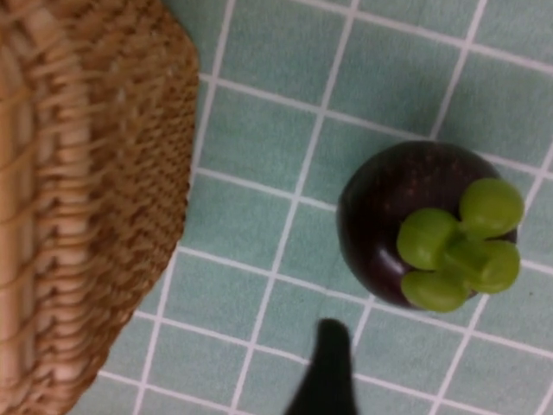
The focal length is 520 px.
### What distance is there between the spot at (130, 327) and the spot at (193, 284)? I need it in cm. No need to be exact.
Somewhere around 4 cm.

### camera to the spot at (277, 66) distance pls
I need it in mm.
About 219 mm from the camera.

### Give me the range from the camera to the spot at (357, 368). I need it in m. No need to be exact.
Maybe 0.26 m.

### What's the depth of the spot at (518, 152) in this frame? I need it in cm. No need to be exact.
22 cm, roughly.

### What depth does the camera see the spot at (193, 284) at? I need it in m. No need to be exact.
Looks like 0.25 m.

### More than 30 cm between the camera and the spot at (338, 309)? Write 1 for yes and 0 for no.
0

